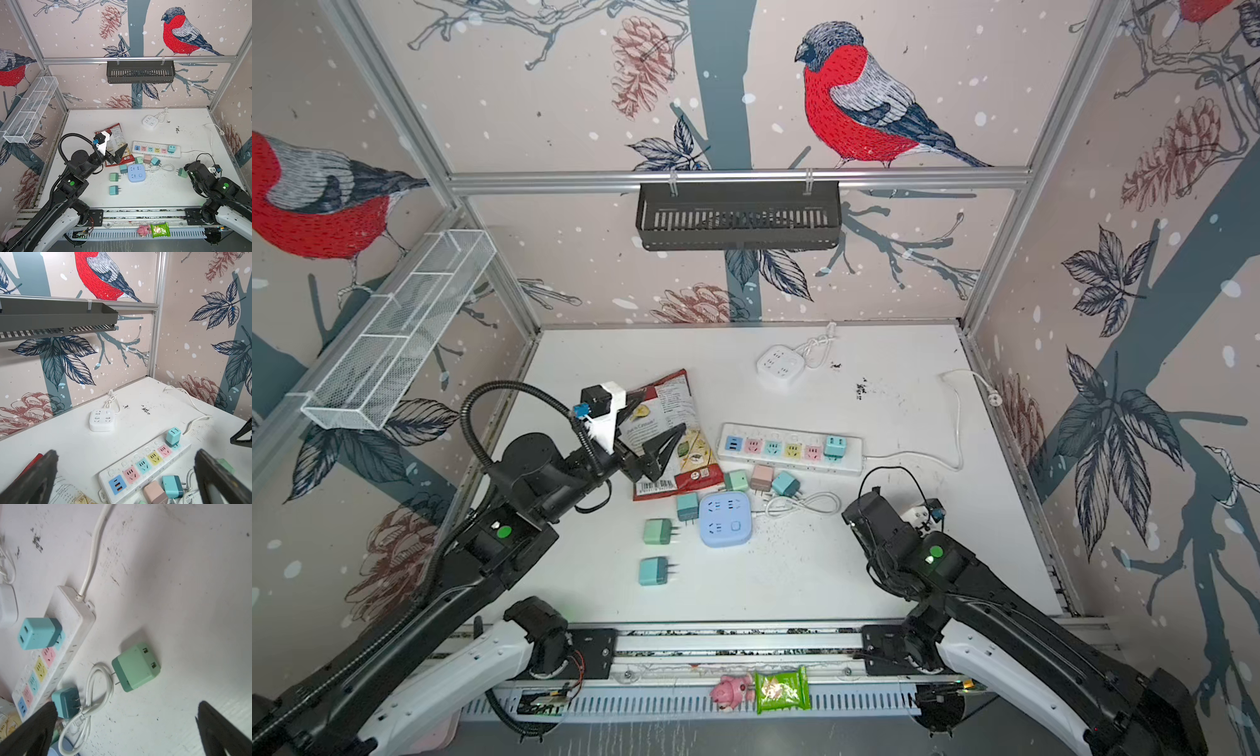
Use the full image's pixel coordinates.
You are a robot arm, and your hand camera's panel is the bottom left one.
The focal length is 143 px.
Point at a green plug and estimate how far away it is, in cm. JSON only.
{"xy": [136, 666], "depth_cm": 16.0}
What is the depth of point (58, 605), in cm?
22.4
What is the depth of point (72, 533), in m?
0.243
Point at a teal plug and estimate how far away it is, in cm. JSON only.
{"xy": [39, 633], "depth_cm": 19.5}
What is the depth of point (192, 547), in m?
0.148
